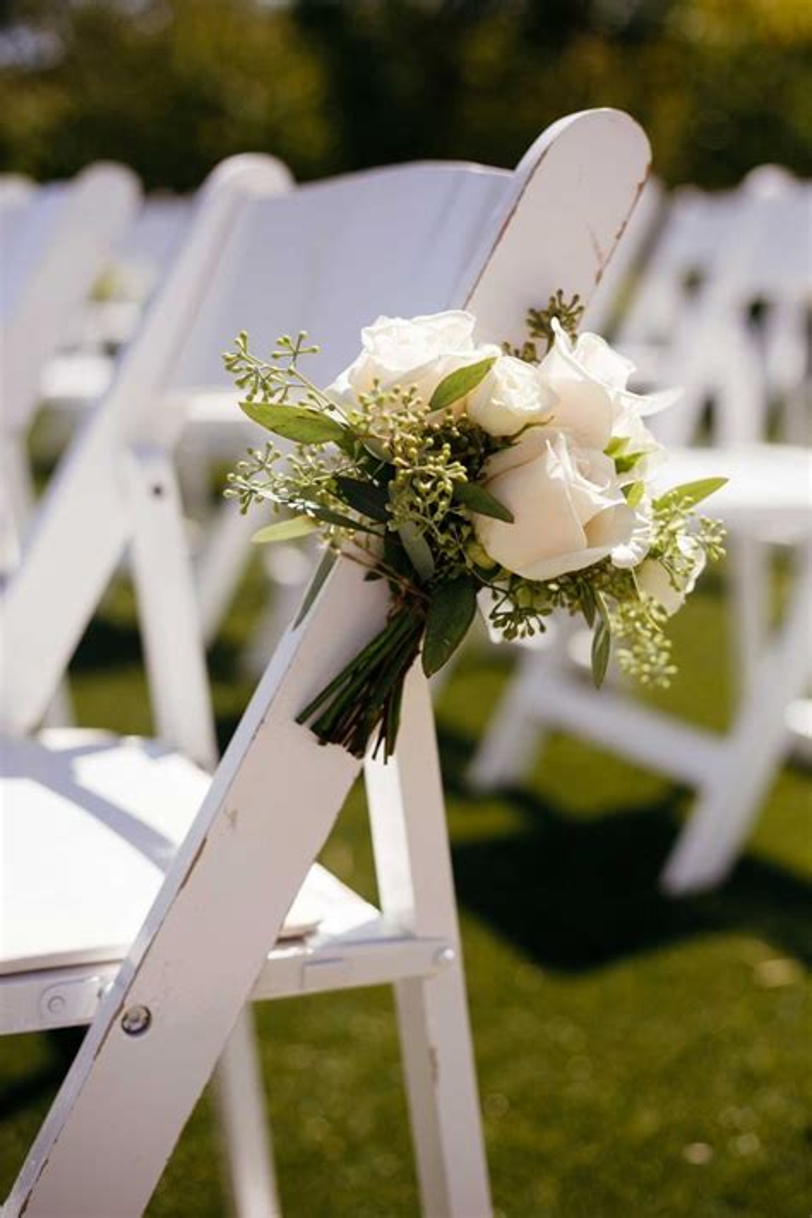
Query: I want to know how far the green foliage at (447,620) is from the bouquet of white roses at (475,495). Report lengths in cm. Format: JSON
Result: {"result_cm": 6}
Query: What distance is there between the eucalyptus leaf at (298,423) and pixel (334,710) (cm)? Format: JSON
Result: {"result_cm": 14}
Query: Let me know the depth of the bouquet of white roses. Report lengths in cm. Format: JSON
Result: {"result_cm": 114}
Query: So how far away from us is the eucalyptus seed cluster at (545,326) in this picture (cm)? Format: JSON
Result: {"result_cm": 122}
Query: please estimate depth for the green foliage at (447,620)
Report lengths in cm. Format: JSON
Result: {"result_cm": 116}
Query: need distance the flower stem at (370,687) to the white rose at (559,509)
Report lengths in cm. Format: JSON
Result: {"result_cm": 14}
